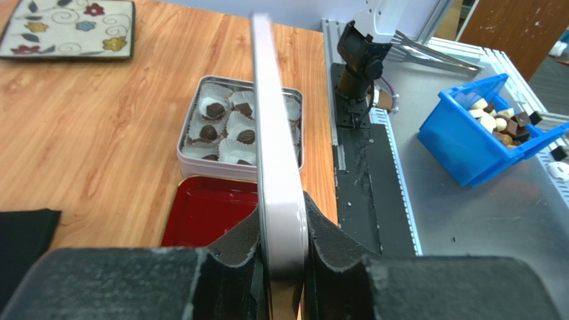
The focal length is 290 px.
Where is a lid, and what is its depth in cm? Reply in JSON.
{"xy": [279, 187], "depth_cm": 9.2}
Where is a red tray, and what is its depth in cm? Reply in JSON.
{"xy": [214, 203], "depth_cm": 42.0}
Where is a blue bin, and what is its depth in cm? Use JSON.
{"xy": [469, 151], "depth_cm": 48.7}
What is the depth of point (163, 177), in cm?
43.2
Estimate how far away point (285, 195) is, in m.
0.09
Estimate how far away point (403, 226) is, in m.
0.45
